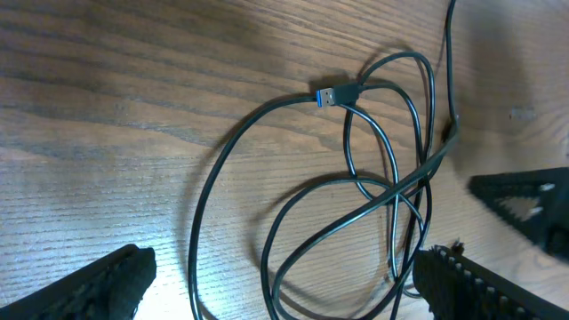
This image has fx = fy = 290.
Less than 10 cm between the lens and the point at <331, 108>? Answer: No.
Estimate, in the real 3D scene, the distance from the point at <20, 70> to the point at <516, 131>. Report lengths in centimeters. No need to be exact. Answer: I get 52 cm.
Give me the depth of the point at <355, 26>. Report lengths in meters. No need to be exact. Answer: Maybe 0.23 m.
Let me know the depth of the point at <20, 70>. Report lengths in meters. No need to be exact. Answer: About 0.13 m.
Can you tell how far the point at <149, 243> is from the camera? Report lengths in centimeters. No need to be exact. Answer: About 17 cm from the camera.
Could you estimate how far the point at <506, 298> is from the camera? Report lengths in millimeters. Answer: About 63 mm from the camera.
